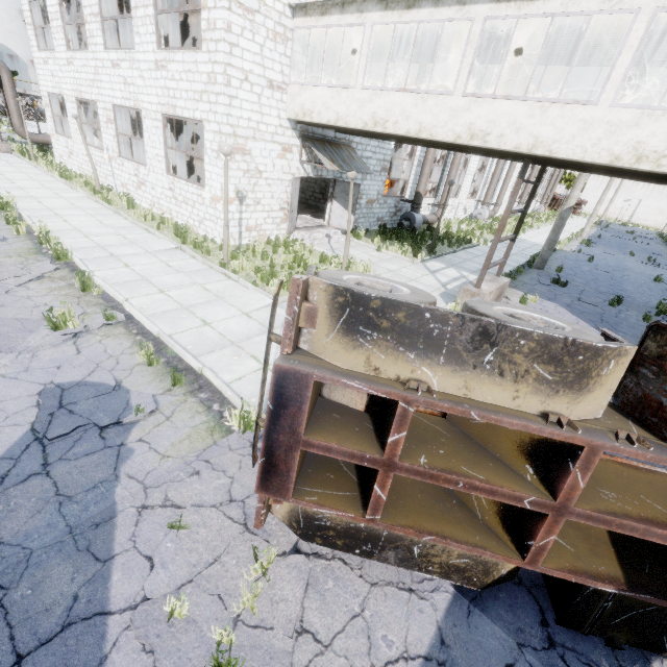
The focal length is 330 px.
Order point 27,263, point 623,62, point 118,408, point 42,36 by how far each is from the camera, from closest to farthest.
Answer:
point 118,408 < point 623,62 < point 27,263 < point 42,36

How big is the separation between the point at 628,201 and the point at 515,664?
283ft

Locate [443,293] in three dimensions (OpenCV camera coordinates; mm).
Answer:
(3920, -1431, 11891)

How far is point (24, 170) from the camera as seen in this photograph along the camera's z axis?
18.3m

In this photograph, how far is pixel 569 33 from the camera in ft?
30.6

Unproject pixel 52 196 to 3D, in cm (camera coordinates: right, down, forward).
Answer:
(-1232, -601, 1462)

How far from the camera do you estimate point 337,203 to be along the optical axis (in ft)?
52.5

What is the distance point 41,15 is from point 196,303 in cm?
2370

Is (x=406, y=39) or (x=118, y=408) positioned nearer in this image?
(x=118, y=408)

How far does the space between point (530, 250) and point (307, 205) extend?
1502 cm

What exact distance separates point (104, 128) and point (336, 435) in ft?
65.8

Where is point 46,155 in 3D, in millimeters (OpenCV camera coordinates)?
(-18510, -11455, 21500)

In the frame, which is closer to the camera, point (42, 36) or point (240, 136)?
point (240, 136)

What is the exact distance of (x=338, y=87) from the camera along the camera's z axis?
10.5 meters

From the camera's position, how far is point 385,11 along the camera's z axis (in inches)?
356

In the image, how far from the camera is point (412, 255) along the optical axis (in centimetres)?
1583

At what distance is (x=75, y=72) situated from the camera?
1623 cm

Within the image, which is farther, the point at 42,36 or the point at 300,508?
the point at 42,36

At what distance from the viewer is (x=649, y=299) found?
15.9 metres

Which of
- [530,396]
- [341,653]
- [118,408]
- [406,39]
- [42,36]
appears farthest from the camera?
[42,36]

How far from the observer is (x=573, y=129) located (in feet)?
23.9

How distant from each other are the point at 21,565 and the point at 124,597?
3.48ft

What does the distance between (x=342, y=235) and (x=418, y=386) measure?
14896 millimetres
